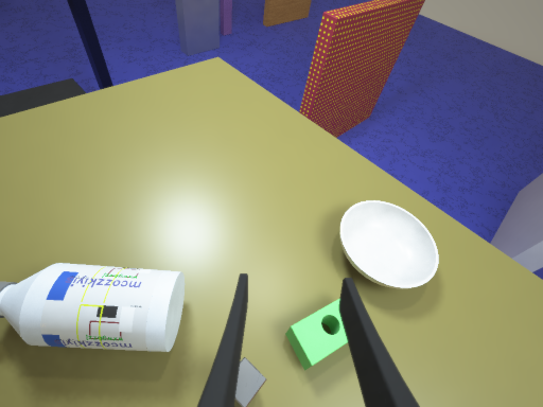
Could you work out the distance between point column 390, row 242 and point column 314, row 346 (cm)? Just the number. 18.7
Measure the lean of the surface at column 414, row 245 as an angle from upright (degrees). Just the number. 45
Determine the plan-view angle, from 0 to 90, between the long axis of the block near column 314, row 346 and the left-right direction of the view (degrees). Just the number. 29
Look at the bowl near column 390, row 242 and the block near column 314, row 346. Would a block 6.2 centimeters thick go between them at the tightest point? No
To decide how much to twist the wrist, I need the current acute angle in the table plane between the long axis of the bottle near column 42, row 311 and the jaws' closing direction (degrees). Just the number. 1
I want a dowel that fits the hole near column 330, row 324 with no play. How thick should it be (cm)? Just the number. 1.9
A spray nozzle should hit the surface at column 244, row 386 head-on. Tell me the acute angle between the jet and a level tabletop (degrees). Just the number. 90
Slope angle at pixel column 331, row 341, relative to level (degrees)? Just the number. 0
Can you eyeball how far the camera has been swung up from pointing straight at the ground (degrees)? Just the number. 39
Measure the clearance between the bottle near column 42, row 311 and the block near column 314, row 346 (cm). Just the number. 10.9
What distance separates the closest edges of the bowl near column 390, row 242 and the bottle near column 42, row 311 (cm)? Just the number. 18.1
